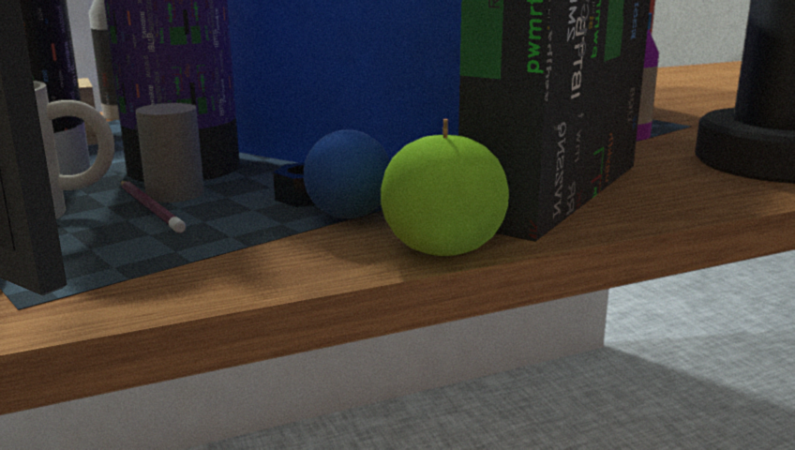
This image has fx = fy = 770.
Measured from the camera, is the ball at pixel (346, 173) farther than point (157, 86)?
no

Would you say the cylinder at pixel (170, 152) or point (482, 217) is farther from the camera?
cylinder at pixel (170, 152)

camera distance: point (81, 80) less than point (64, 72)?
no

Work out how far the pencil at pixel (155, 207) is from the camera's viewpoint. Answer in centimetres. Just the number.
50.1

Estimate the camera's range to point (437, 276). Answer in centimetres. Just the number.
41.3

I want to know how far the pencil at pixel (155, 207) is from the ball at pixel (346, 173). Answer in centimetres. Just the number.
13.4

What depth would a depth sensor at the camera report for point (620, 73) (centimetres)? Just the number.
53.6

